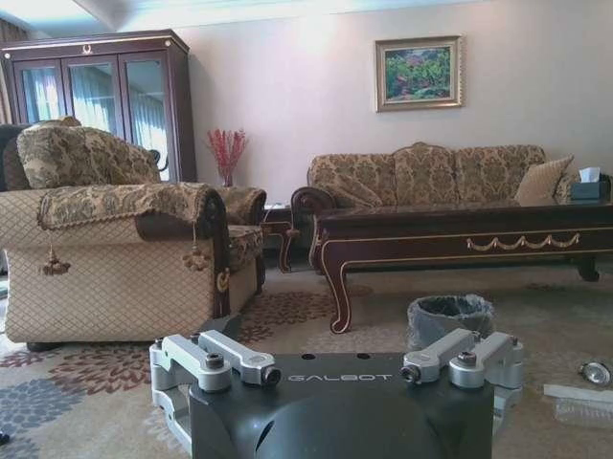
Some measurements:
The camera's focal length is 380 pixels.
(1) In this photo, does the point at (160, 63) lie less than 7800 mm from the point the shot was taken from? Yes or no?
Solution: yes
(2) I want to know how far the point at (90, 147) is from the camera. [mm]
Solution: roughly 1688 mm
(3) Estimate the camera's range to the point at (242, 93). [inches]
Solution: roughly 143 in
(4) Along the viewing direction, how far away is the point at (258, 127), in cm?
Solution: roughly 365 cm
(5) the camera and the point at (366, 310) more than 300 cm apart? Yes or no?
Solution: no
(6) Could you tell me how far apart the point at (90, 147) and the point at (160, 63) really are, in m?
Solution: roughly 1.94 m
